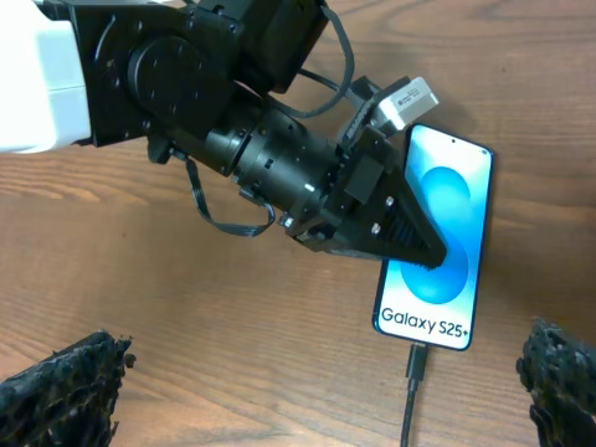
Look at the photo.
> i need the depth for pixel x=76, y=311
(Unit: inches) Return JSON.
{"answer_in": 16.3}
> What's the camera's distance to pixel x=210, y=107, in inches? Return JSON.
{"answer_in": 8.0}
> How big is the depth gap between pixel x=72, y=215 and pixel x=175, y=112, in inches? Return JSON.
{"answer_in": 11.3}
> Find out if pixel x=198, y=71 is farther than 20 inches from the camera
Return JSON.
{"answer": false}
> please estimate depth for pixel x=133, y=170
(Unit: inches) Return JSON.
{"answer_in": 18.7}
